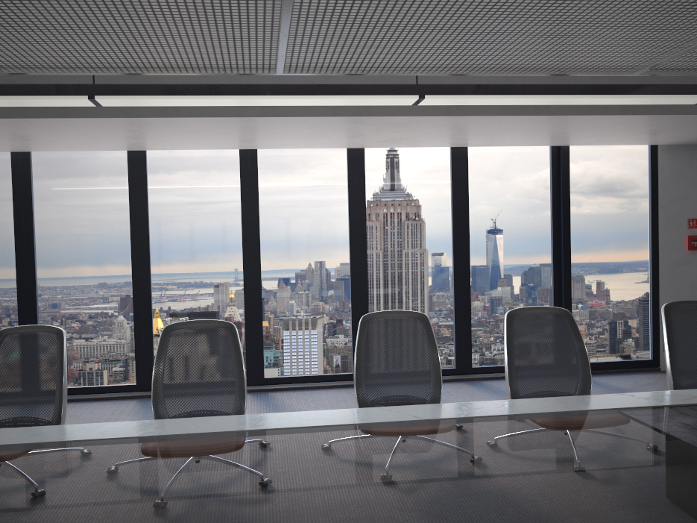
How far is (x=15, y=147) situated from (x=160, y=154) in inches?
53.9

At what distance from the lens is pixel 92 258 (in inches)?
268

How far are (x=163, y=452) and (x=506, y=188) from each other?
5.60m

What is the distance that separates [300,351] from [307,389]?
41 cm

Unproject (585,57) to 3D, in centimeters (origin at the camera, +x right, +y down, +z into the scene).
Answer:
(100, -86, 281)

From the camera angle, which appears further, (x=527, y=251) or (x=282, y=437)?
(x=527, y=251)

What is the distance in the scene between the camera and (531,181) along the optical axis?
7.42 m

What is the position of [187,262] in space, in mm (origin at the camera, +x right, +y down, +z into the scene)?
(-1698, 16, 6940)

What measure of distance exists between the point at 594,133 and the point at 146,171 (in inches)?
177

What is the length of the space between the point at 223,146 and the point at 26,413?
147 inches

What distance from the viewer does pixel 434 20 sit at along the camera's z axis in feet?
7.44

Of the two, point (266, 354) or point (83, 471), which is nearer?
point (83, 471)

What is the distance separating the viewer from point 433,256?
730cm

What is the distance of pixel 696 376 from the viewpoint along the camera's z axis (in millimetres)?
3770

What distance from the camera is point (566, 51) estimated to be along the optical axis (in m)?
2.70

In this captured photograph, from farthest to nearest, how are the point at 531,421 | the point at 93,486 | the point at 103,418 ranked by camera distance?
the point at 103,418
the point at 531,421
the point at 93,486

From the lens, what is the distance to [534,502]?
6.73 feet

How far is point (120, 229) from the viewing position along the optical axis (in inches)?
269

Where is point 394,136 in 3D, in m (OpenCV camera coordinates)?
(0.43, -1.17, 6.25)

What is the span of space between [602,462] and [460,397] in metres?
4.20

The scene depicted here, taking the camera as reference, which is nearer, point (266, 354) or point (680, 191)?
point (266, 354)

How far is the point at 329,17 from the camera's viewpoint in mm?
2203

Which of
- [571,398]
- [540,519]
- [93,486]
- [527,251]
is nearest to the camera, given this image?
[540,519]
